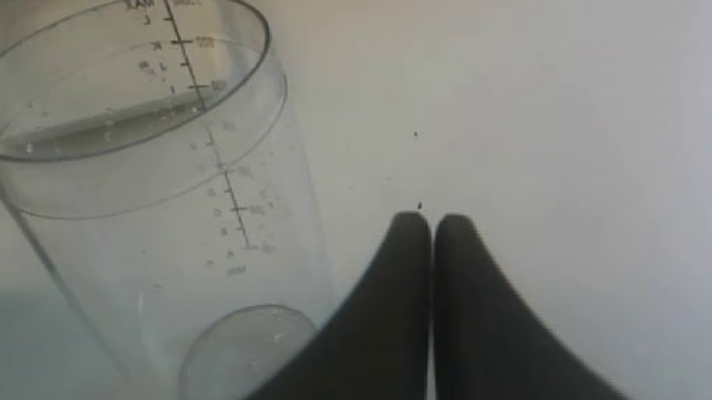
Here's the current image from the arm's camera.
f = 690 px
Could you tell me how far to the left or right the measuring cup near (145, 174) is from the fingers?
7.9 cm left
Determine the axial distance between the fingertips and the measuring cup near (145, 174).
7.6 cm
